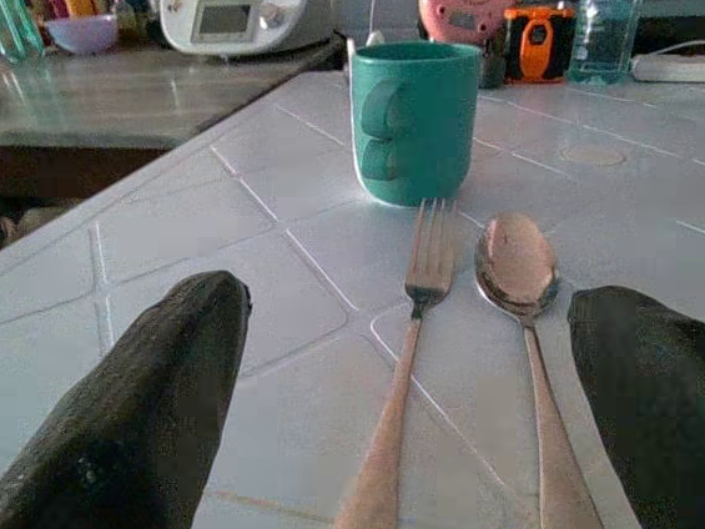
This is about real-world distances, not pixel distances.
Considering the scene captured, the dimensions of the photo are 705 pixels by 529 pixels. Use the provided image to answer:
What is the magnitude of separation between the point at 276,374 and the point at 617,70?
1.932ft

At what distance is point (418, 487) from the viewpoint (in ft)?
0.490

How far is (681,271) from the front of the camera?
0.246m

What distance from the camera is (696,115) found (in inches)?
18.68

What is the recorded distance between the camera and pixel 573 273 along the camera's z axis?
9.72 inches

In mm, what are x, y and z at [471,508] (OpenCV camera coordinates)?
(34, 70, 143)

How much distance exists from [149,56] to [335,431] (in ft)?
3.201

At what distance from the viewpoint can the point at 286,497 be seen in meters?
0.150

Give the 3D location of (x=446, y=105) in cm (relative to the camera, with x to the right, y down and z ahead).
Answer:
(5.1, -8.7, 27.6)

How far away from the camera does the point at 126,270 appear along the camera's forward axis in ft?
0.884

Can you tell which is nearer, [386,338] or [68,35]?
[386,338]

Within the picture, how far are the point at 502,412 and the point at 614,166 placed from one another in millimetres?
274

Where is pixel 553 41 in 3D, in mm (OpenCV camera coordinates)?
(239, -265, 599)

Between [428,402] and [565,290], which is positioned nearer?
[428,402]

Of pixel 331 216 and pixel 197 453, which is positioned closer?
pixel 197 453

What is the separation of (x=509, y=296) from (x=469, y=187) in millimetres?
142

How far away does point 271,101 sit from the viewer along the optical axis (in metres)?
0.597

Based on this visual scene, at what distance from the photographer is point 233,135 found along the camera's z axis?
1.593ft

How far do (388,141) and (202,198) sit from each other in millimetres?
141

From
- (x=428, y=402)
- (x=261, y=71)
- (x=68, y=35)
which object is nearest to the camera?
(x=428, y=402)

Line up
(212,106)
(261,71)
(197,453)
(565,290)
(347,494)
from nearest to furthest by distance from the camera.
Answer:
(197,453)
(347,494)
(565,290)
(212,106)
(261,71)

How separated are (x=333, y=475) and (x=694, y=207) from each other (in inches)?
11.09

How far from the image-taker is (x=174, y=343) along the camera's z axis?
71mm
